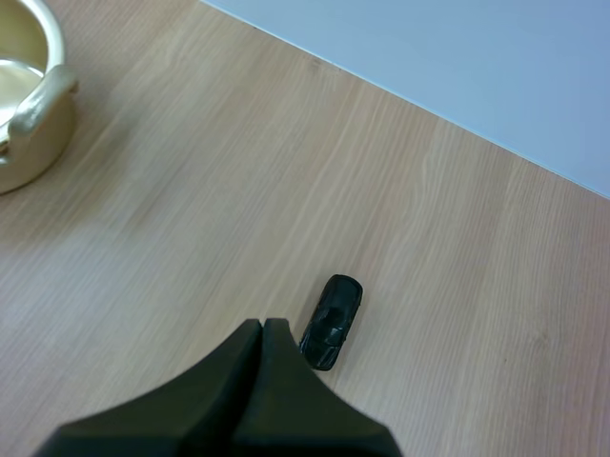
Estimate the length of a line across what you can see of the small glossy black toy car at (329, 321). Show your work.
True size ≈ 2.6 cm
Edges: (314, 315), (348, 330)
Apparent size = √((348 - 314)² + (330 - 315)²) = 37 px
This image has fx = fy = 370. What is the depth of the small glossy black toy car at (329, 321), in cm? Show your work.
Distance from the camera = focal length × true size / apparent size = 370 × 2.6 / 37 = 26.0 cm
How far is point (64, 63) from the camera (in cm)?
23.7
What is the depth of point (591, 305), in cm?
31.7
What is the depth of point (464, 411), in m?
0.269
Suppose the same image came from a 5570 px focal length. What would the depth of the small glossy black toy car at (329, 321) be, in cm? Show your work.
Distance from the camera = focal length × true size / apparent size = 5570 × 2.6 / 37 = 391.4 cm
